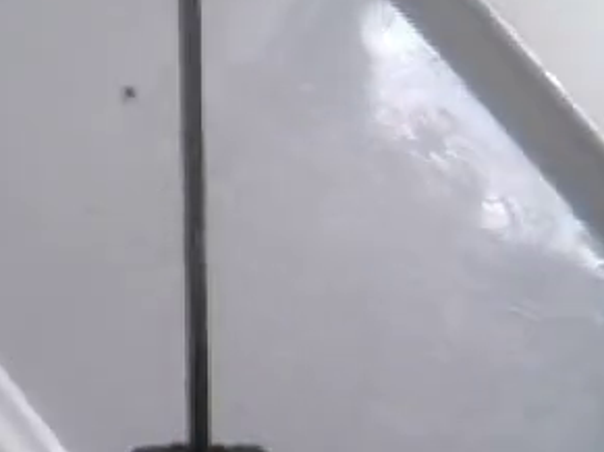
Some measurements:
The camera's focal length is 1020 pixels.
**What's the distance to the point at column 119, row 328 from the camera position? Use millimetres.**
234 mm from the camera.

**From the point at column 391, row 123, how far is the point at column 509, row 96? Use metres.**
~0.041 m

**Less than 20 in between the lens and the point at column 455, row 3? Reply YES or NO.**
YES

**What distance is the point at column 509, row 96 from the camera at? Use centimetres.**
Looks like 31.0 cm.

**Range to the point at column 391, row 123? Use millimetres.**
291 mm or so.

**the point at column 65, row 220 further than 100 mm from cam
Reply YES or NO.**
YES

